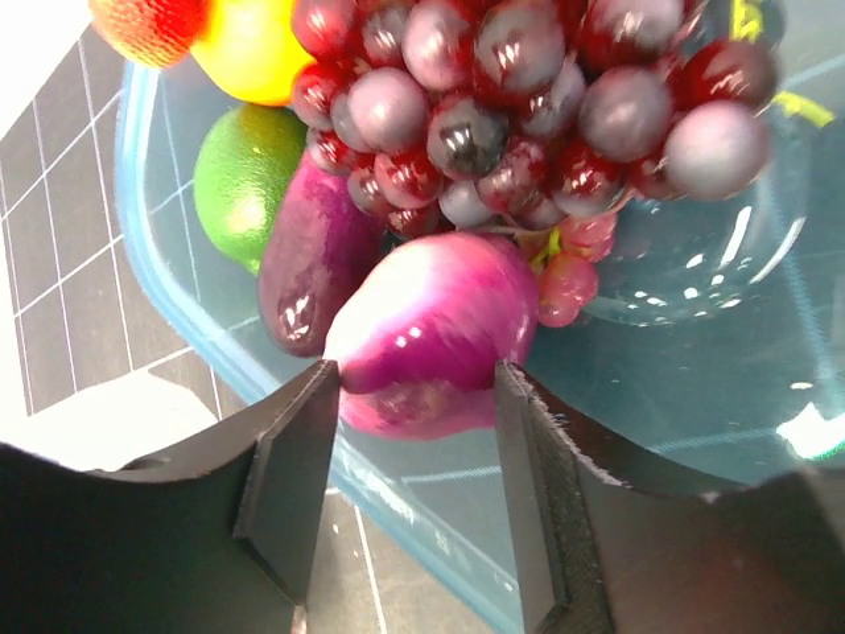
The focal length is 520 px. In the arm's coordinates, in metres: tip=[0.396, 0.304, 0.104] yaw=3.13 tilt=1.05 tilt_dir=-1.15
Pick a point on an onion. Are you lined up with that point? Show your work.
Onion: at (429, 337)
Going straight down, the gripper lands at: (414, 378)
Error right in the picture ≈ 0.011 m
Error up in the picture ≈ 0.011 m
Picture right, in the arm's axes = (cos(yaw), sin(yaw)) = (cos(3.13), sin(3.13)) = (-1.000, 0.012)
Picture up, in the arm's axes = (-sin(yaw), cos(yaw)) = (-0.012, -1.000)
Move = error right × picture right + error up × picture up = 0.011 × (-1.000, 0.012) + 0.011 × (-0.012, -1.000) = (-0.011, -0.011) m
New position = tip + move = (0.396, 0.304) + (-0.011, -0.011) = (0.385, 0.293) m
Length of the move = √((-0.011)² + (-0.011)²) = 0.016 m
Lined up (within 0.02 m)? 0.016 < 0.02, so yes
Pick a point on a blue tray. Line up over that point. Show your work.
Blue tray: at (660, 396)
Going straight down, the gripper lands at: (414, 378)
Error right in the picture ≈ 0.049 m
Error up in the picture ≈ -0.010 m
Picture right, in the arm's axes = (cos(yaw), sin(yaw)) = (cos(3.13), sin(3.13)) = (-1.000, 0.012)
Picture up, in the arm's axes = (-sin(yaw), cos(yaw)) = (-0.012, -1.000)
Move = error right × picture right + error up × picture up = 0.049 × (-1.000, 0.012) + (-0.010) × (-0.012, -1.000) = (-0.049, 0.011) m
New position = tip + move = (0.396, 0.304) + (-0.049, 0.011) = (0.347, 0.315) m
Length of the move = √((-0.049)² + 0.011²) = 0.050 m
Already lined up (within 0.02 m)? 0.050 ≥ 0.02, so no
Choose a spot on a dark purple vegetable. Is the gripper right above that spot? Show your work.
Dark purple vegetable: at (310, 271)
Going straight down, the gripper lands at: (414, 378)
Error right in the picture ≈ -0.060 m
Error up in the picture ≈ 0.036 m
Picture right, in the arm's axes = (cos(yaw), sin(yaw)) = (cos(3.13), sin(3.13)) = (-1.000, 0.012)
Picture up, in the arm's axes = (-sin(yaw), cos(yaw)) = (-0.012, -1.000)
Move = error right × picture right + error up × picture up = -0.060 × (-1.000, 0.012) + 0.036 × (-0.012, -1.000) = (0.060, -0.037) m
New position = tip + move = (0.396, 0.304) + (0.060, -0.037) = (0.456, 0.267) m
Length of the move = √(0.060² + (-0.037)²) = 0.070 m
Lined up (within 0.02 m)? 0.070 ≥ 0.02, so no
